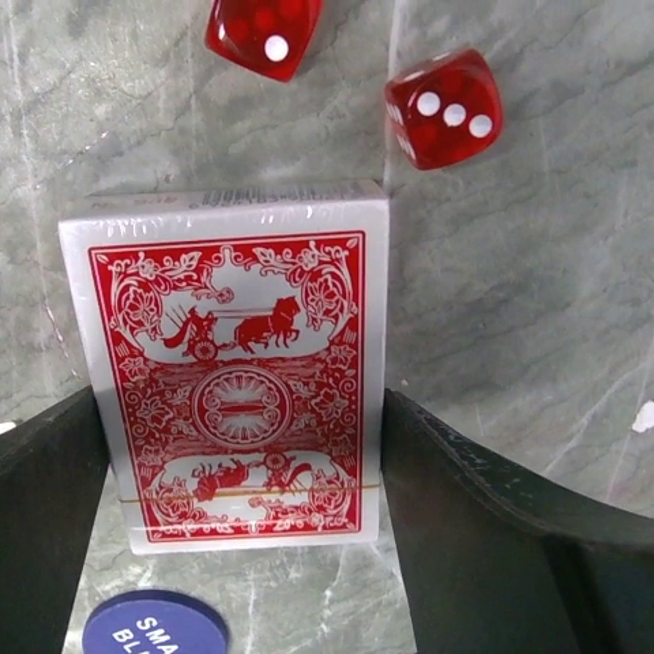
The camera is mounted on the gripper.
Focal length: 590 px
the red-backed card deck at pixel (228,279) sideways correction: 0.002 m to the left.
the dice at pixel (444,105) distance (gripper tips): 0.082 m.
